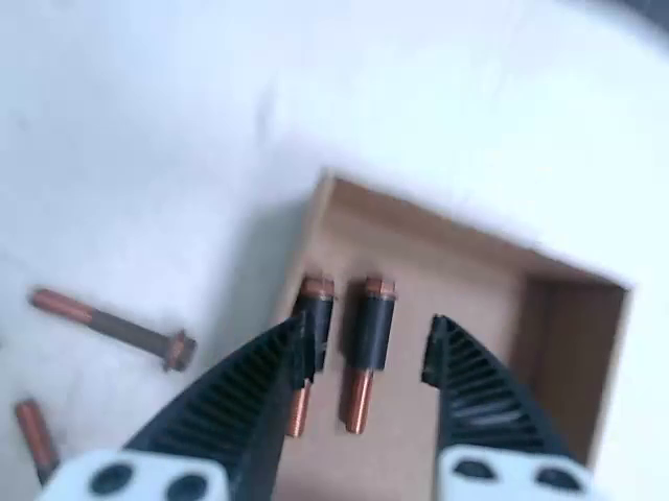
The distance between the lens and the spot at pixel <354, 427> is 22.3 cm.
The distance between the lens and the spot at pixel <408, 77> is 24.0 cm.
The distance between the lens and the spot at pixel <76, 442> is 20.8 cm.
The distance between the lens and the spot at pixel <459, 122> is 24.5 cm.
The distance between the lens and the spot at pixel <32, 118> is 20.8 cm.
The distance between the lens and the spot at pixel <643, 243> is 26.7 cm.
